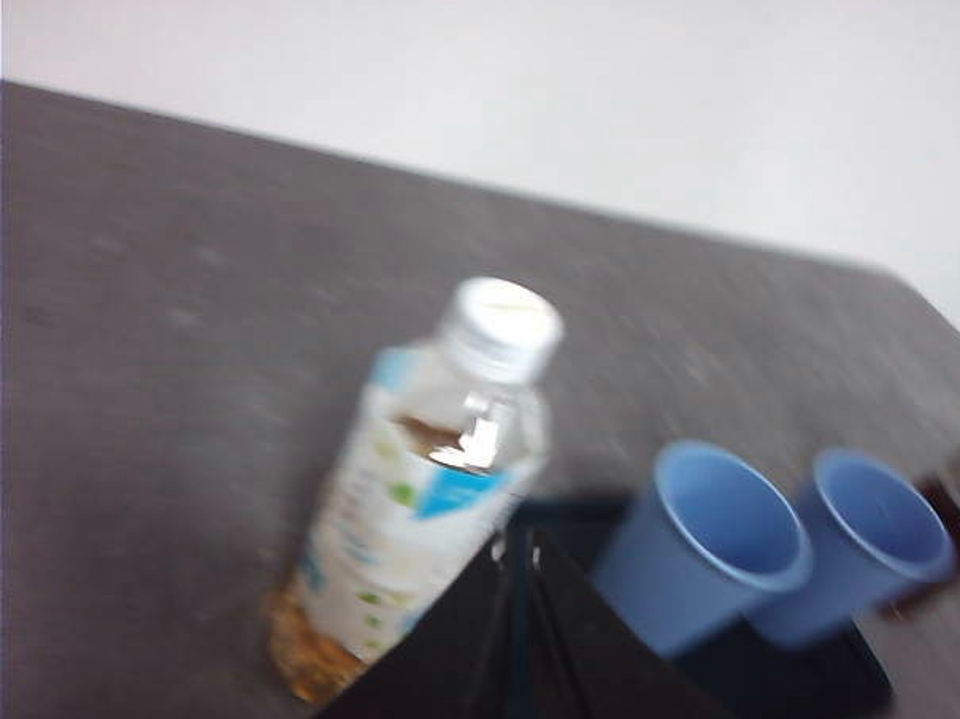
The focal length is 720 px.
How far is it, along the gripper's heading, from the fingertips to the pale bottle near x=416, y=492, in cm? 9.5 cm.
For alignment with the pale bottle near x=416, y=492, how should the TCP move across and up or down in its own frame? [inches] Left 1.3 in / down 1.6 in.
